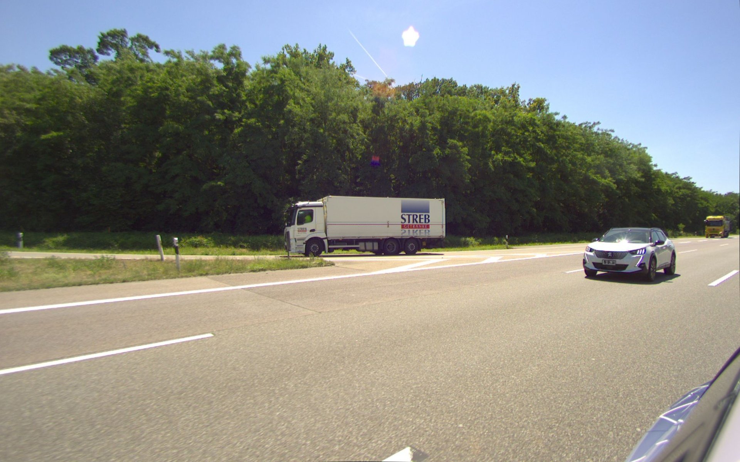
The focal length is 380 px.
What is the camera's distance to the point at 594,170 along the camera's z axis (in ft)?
168

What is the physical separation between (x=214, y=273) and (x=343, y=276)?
4092 mm

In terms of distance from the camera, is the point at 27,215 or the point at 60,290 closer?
the point at 60,290

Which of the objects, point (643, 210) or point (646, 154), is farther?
point (643, 210)

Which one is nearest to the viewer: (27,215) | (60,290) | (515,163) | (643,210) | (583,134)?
(60,290)

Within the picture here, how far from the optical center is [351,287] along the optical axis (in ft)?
30.8

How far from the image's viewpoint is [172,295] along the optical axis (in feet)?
27.4

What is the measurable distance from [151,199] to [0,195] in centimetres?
1221

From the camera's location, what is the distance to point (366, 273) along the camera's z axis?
481 inches

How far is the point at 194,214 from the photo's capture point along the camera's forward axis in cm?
3276

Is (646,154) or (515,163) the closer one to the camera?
(515,163)

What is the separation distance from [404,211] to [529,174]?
35.8 metres

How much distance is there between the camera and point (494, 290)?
8901mm

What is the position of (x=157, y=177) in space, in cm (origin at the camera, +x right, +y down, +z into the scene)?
(-1714, -391, 3162)

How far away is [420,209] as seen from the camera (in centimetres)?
2318

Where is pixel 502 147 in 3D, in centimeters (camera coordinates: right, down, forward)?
(1551, -855, 4308)

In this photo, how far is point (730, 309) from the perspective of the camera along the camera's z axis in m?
6.89

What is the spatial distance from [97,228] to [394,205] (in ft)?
81.4

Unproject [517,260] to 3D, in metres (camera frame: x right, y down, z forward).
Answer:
(6.77, 1.46, 17.01)

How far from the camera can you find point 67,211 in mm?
31847

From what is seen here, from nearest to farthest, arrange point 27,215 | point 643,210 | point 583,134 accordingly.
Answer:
point 27,215 → point 583,134 → point 643,210

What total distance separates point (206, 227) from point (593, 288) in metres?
29.1

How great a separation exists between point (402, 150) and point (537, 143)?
17194mm
